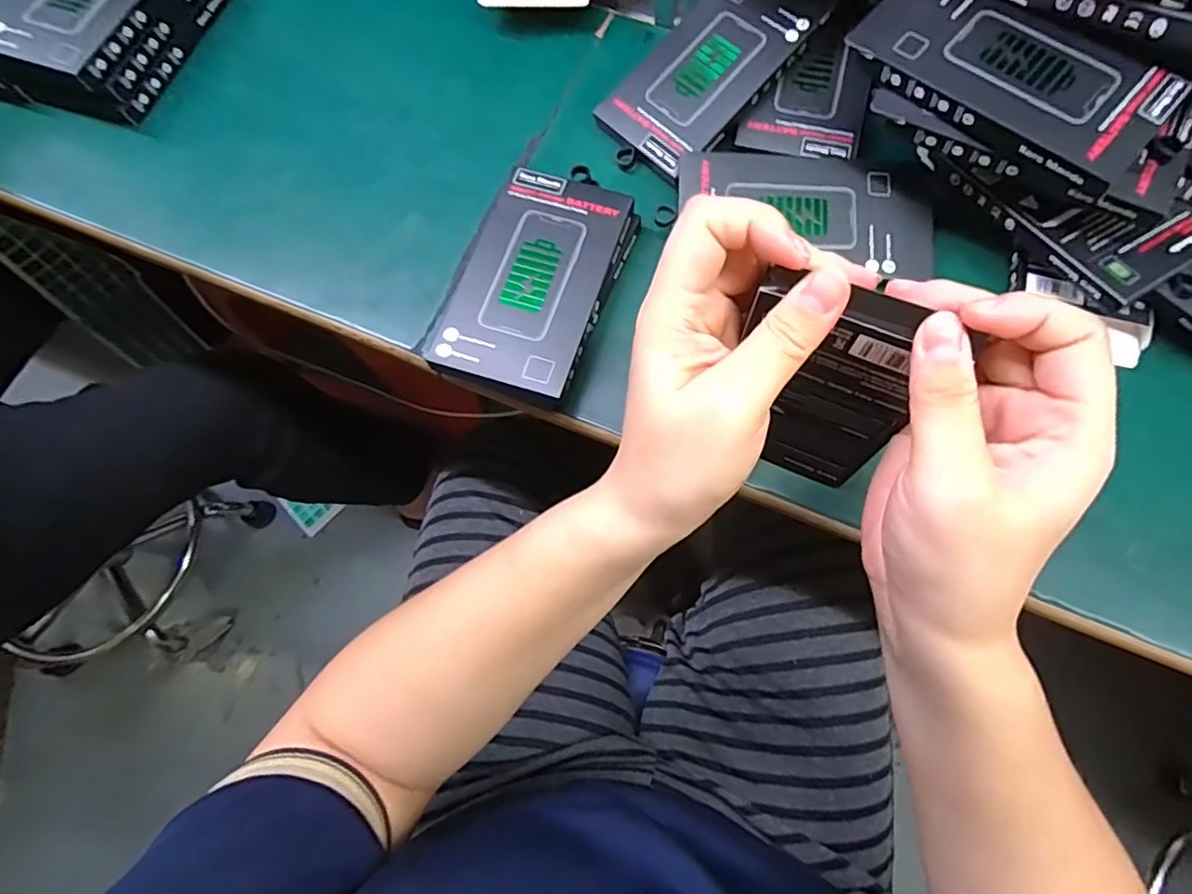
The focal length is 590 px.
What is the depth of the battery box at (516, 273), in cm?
34.5
